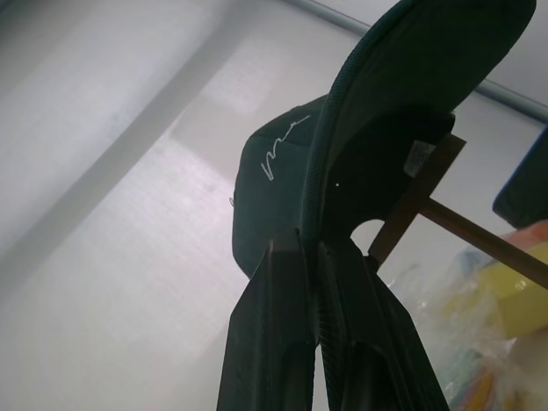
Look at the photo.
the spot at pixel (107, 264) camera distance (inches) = 29
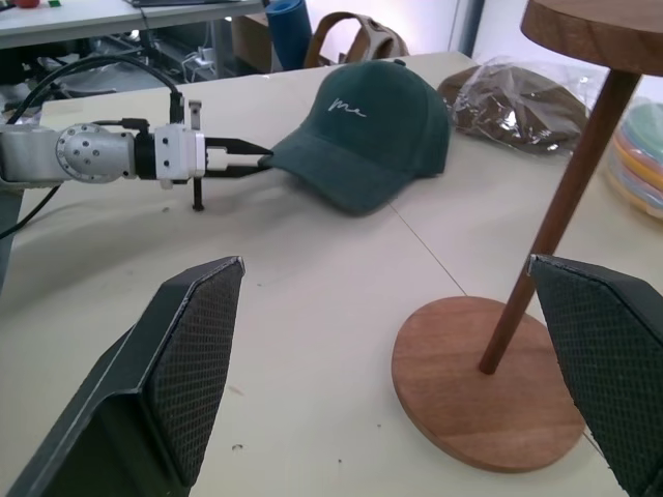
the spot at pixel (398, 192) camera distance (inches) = 20
